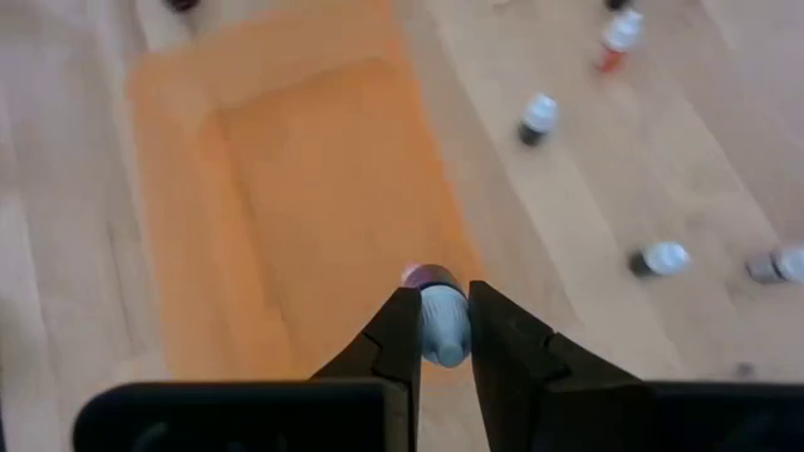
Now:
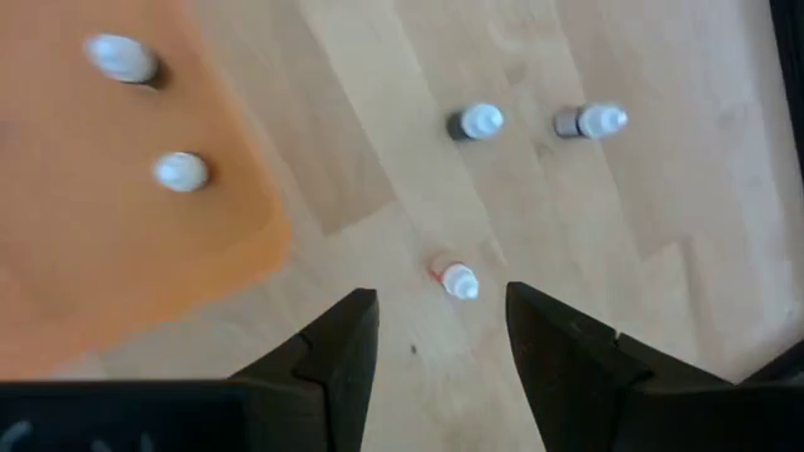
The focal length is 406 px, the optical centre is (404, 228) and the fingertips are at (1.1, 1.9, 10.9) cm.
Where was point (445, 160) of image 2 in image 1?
[628, 292]
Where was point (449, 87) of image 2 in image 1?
[629, 230]
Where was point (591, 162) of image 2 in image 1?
[794, 305]
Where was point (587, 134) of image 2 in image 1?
[789, 277]
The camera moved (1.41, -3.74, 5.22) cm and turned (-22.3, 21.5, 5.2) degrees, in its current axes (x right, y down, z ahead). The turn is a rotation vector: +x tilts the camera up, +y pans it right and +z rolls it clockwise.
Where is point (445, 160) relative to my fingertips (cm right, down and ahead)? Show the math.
In image 1: (628, 292)
Lens distortion: small
Corrected for the turn = (628, 292) rotated by (22.3, -21.5, -5.2) degrees = (455, 120)
Disparity in y = 120 − 160 = -40 px
Pixels from centre = 120 − 228 = -108 px
Depth = (focal length × move down − pixels from centre × move ahead) ÷ disparity = (406 × (-3.74) − (-108) × 5.22) ÷ (-40) = (-1518.44 − (-563.76)) ÷ (-40) = -954.68 ÷ (-40) = 23.9 cm
Right of the camera = (x − centre x) × depth ÷ focal length = (445 − 404) × 23.9 ÷ 406 = 2.4 cm
Down from the camera = (y − centre y) × depth ÷ focal length = (160 − 228) × 23.9 ÷ 406 = -4.0 cm
Offset = (right, down, depth) − fingertips = (2.4, -4.0, 23.9) − (1.1, 1.9, 10.9) = (1.3, -5.9, 13.0) cm
Would closing now pinch that exact spot? no
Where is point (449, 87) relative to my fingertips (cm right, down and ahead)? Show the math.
In image 1: (629, 230)
Lens distortion: small
Corrected for the turn = (629, 230) rotated by (22.3, -21.5, -5.2) degrees = (458, 59)
Disparity in y = 59 − 87 = -28 px
Pixels from centre = 59 − 228 = -169 px
Depth = (focal length × move down − pixels from centre × move ahead) ÷ disparity = (406 × (-3.74) − (-169) × 5.22) ÷ (-28) = (-1518.44 − (-882.18)) ÷ (-28) = -636.26 ÷ (-28) = 22.7 cm
Right of the camera = (x − centre x) × depth ÷ focal length = (449 − 404) × 22.7 ÷ 406 = 2.5 cm
Down from the camera = (y − centre y) × depth ÷ focal length = (87 − 228) × 22.7 ÷ 406 = -7.9 cm
Offset = (right, down, depth) − fingertips = (2.5, -7.9, 22.7) − (1.1, 1.9, 10.9) = (1.4, -9.8, 11.8) cm
Would closing now pinch that exact spot? no
